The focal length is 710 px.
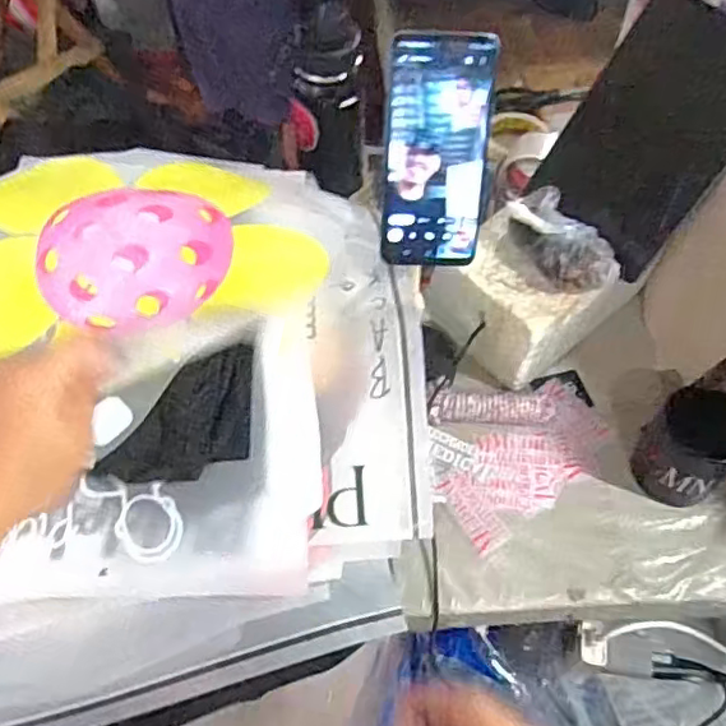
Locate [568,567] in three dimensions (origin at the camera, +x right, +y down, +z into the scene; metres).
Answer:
(0.190, 0.189, 0.659)

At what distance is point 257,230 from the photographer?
56.5 cm

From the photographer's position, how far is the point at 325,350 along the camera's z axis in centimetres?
55.1

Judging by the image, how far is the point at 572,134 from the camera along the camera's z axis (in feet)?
2.573

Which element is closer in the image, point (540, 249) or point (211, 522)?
point (211, 522)

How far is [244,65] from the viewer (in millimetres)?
1297

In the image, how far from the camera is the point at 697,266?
758mm

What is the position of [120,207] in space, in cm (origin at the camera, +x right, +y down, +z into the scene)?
(-19.6, -12.6, 57.5)

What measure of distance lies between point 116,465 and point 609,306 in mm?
612

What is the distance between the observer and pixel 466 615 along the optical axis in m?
0.646

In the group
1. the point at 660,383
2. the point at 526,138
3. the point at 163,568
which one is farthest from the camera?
the point at 526,138

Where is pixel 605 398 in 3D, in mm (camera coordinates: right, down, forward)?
(266, 39, 783)

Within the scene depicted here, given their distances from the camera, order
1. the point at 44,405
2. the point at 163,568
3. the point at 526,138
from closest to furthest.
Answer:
the point at 44,405, the point at 163,568, the point at 526,138

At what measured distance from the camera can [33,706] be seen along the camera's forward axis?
0.497 metres

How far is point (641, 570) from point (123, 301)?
1.690 feet

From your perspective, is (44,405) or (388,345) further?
(388,345)

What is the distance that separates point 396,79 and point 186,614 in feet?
1.354

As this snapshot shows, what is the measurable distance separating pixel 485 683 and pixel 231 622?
0.964 ft

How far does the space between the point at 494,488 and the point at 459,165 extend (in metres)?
0.334

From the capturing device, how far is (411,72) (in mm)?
503

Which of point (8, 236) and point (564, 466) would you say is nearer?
point (8, 236)

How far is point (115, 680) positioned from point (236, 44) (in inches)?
43.63

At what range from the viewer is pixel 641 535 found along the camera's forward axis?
0.687 metres
